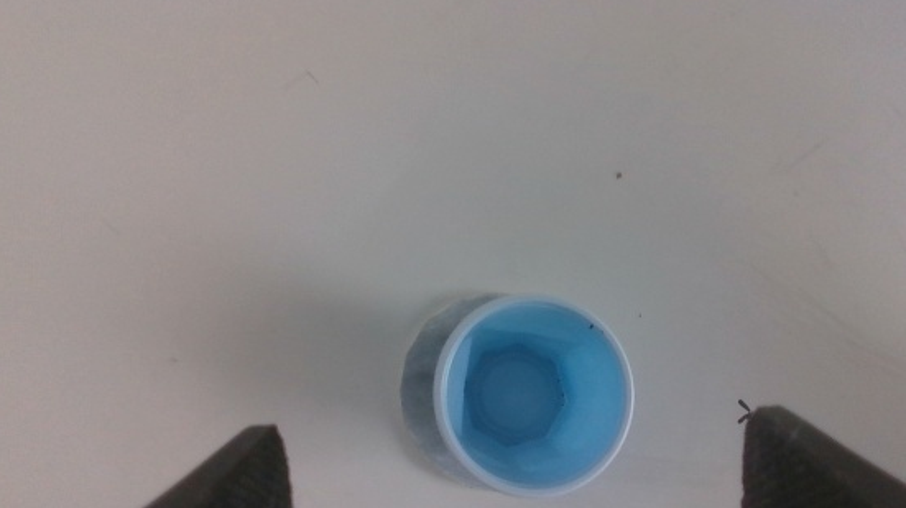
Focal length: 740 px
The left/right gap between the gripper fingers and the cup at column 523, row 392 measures 0.008 metres to the right.
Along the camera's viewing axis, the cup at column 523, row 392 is 0.340 metres out.
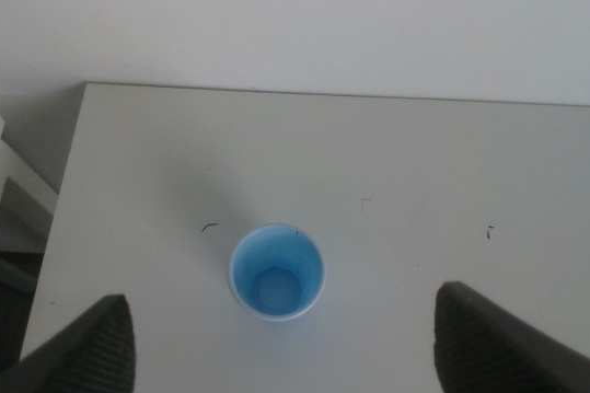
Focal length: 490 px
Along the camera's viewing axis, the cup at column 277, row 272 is 0.446 metres out.
